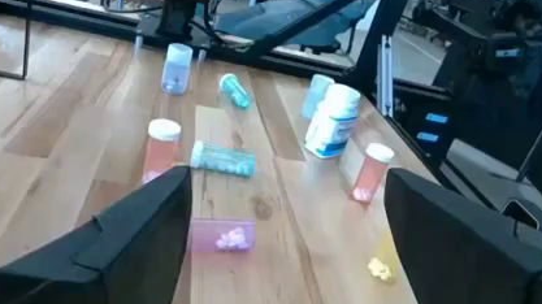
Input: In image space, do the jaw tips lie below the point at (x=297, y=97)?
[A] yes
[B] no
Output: A
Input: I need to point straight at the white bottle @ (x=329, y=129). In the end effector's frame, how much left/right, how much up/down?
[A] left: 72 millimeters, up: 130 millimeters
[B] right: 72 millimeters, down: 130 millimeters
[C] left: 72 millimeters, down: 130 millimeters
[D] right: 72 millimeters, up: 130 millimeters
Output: B
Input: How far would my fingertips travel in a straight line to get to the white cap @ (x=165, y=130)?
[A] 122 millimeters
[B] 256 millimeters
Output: B
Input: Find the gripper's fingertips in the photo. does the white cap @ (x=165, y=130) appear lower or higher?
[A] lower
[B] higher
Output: B
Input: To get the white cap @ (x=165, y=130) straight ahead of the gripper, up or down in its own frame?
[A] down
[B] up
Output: A
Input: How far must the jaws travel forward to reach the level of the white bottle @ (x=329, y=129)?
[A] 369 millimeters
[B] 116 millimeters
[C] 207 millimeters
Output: A
